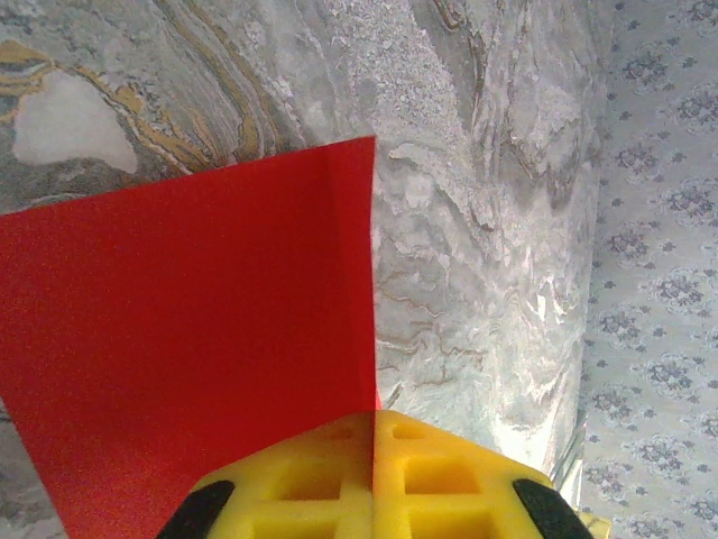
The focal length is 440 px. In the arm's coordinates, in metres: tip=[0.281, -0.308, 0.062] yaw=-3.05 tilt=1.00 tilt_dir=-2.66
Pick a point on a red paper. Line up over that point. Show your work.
Red paper: pixel (187, 325)
Going straight down, the gripper lands at: (236, 389)
Gap right in the image ≈ -0.013 m
Gap up in the image ≈ 0.020 m
Image right, in the arm's axes = (cos(yaw), sin(yaw)) = (cos(-3.05), sin(-3.05)) = (-0.996, -0.091)
Image up, in the arm's axes = (-sin(yaw), cos(yaw)) = (0.091, -0.996)
Move = gap right · image right + gap up · image up = -0.013 · (-0.996, -0.091) + 0.020 · (0.091, -0.996) = (0.015, -0.019) m
Goal = tip + move = (0.281, -0.308) + (0.015, -0.019) = (0.296, -0.327) m
Length of the move = √(0.015² + (-0.019)²) = 0.024 m
Lined up to begin with (within 0.02 m)? 0.024 ≥ 0.02, so no
